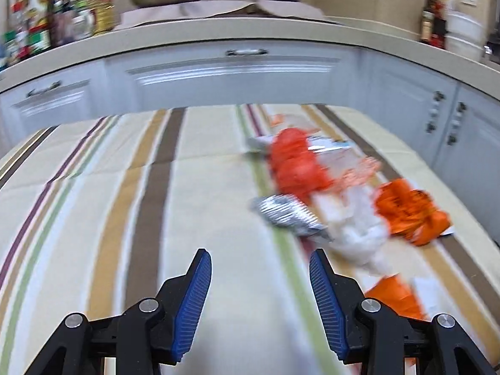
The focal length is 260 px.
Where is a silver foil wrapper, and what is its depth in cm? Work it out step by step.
Position in the image: (288, 214)
Edge pixels: (287, 229), (299, 201)
Span in the image = √((299 − 287)² + (229 − 201)²) = 30 px
Actual span ≈ 2.8 cm
Distance = focal length × actual span / span in the image = 260 × 2.8 / 30 = 24.3 cm
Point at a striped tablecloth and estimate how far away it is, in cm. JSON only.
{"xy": [99, 214], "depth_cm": 23.3}
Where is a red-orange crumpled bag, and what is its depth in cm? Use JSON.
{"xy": [297, 166], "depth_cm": 23.8}
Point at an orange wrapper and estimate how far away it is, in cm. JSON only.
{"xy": [413, 216], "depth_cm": 21.3}
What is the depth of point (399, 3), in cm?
74.4
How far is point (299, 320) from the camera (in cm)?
16.1
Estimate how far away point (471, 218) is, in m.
0.242
